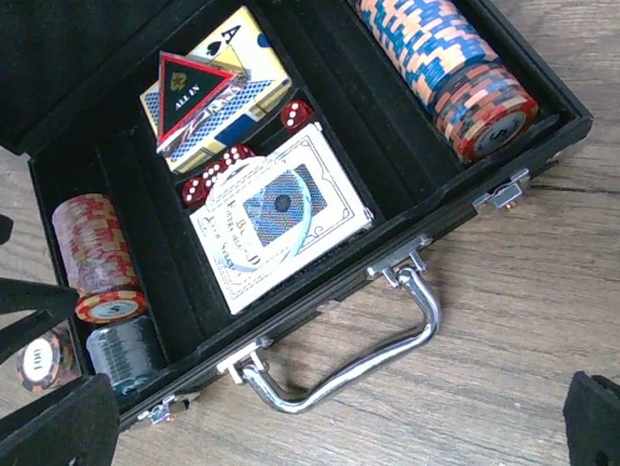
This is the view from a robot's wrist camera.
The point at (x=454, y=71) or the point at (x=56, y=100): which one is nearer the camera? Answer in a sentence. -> I'd say the point at (x=454, y=71).
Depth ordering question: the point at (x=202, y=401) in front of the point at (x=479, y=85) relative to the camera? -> No
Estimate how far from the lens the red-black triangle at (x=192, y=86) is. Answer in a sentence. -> Its depth is about 11.3in.
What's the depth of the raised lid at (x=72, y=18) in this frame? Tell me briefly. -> Roughly 11.7in from the viewpoint.
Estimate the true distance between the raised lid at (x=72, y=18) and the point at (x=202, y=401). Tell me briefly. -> Roughly 9.5in.
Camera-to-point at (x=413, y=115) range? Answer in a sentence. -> Its depth is about 9.7in.
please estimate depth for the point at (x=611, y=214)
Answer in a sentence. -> It's about 8.3in away.
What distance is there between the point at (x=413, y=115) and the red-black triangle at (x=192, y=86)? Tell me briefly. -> Best guess: 5.1in.
